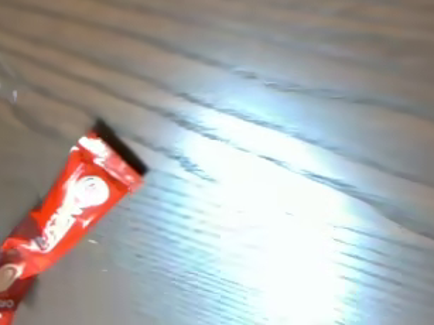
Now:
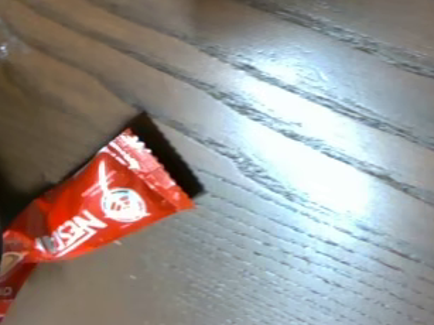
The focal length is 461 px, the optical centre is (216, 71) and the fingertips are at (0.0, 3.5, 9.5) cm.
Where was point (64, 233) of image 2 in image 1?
[51, 226]
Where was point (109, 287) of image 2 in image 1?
[87, 285]
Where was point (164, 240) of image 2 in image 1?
[127, 232]
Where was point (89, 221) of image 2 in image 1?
[69, 209]
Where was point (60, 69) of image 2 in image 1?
[57, 107]
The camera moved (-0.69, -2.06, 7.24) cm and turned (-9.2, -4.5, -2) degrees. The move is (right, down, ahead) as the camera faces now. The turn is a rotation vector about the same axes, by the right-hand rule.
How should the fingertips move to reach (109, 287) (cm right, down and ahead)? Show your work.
Match in image 1: (87, 285)
Lens distortion: small
With the camera's turn undone = (87, 285) rotated by (9.2, 4.5, 2) degrees = (126, 194)
Parallax in y = 194 - 287 = -93 px
Pixels from centre = 194 - 71 = 123 px
Depth = (focal length × move down - pixels from centre × move ahead) / parallax = (461 × (-2.06) - 123 × 7.24) / (-93) = (-949.66 - 890.52) / (-93) = -1840.18 / (-93) = 19.8 cm
Right of the camera = (x - centre x) × depth / focal length = (109 - 216) × 19.8 / 461 = -4.6 cm
Down from the camera = (y - centre y) × depth / focal length = (287 - 71) × 19.8 / 461 = 9.3 cm
From the fingertips = (right, down, depth) - fingertips = (-4.6, 9.3, 19.8) - (0.0, 3.5, 9.5) = (-4.6, 5.8, 10.3) cm
Between the fingers? no
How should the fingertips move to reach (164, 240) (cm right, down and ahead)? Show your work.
Match in image 1: (127, 232)
Lens distortion: small
With the camera's turn undone = (127, 232) rotated by (9.2, 4.5, 2) degrees = (163, 149)
Parallax in y = 149 - 240 = -91 px
Pixels from centre = 149 - 71 = 78 px
Depth = (focal length × move down - pixels from centre × move ahead) / parallax = (461 × (-2.06) - 78 × 7.24) / (-91) = (-949.66 - 564.72) / (-91) = -1514.38 / (-91) = 16.6 cm
Right of the camera = (x - centre x) × depth / focal length = (164 - 216) × 16.6 / 461 = -1.9 cm
Down from the camera = (y - centre y) × depth / focal length = (240 - 71) × 16.6 / 461 = 6.1 cm
From the fingertips = (right, down, depth) - fingertips = (-1.9, 6.1, 16.6) - (0.0, 3.5, 9.5) = (-1.9, 2.6, 7.1) cm
Between the fingers? no
